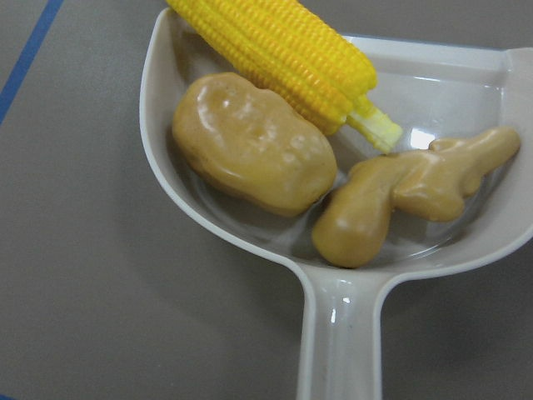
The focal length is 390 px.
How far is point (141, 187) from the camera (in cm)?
23.9
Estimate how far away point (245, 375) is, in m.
0.214
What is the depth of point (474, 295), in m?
0.224
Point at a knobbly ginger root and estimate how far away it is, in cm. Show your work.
Pixel: (426, 183)
Endpoints: (313, 238), (517, 134)
Apparent size = sqrt((517 - 313)^2 + (238 - 134)^2) = 229 px
Physical size ≈ 13.2 cm
Distance from the camera = focal length * physical size / apparent size = 390 * 13.2 / 229 = 22.5 cm
